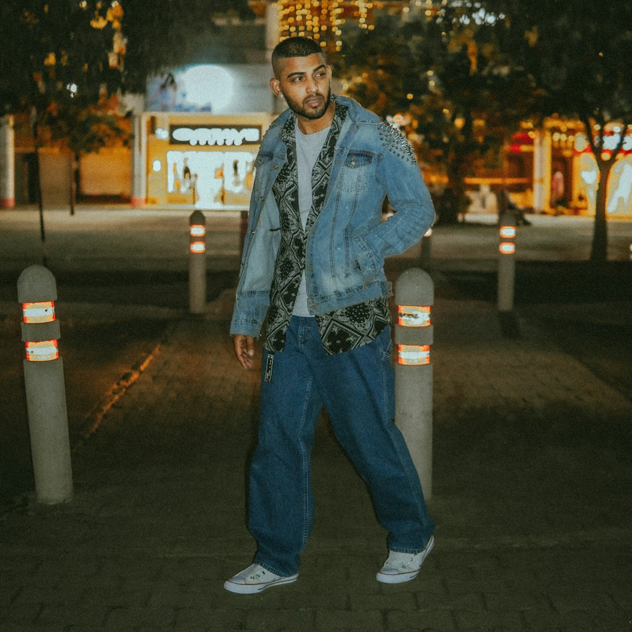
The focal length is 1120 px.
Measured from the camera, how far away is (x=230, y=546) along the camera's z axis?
4.91 m

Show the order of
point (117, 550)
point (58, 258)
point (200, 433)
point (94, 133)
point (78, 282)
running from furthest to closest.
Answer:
point (94, 133) → point (58, 258) → point (78, 282) → point (200, 433) → point (117, 550)

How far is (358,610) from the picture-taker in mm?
4184

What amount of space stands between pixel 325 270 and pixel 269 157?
1.75ft

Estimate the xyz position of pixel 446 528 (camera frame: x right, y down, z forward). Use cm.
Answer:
(60, 98, 515)

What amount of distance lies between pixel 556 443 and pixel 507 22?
5413 mm

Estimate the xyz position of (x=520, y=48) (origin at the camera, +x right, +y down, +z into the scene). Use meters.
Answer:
(2.27, -2.96, 12.38)

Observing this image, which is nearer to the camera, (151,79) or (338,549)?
(338,549)

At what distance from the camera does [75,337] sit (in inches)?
456

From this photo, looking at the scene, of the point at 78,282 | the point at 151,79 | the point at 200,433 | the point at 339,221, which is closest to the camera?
the point at 339,221

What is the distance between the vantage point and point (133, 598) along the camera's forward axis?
14.1ft

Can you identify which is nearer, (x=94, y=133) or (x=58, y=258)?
(x=58, y=258)

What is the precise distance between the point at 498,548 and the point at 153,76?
948 cm

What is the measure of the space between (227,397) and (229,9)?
6.06 metres

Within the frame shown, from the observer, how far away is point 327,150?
162 inches

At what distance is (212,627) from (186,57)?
9.85 meters

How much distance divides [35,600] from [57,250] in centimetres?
1905

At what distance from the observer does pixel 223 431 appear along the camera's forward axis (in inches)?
285

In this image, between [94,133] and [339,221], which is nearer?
[339,221]

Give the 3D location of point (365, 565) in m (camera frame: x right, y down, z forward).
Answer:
(0.21, 1.04, 4.66)

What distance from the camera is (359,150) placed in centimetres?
410

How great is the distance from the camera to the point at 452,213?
35000 mm

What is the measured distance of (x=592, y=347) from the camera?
1073 centimetres
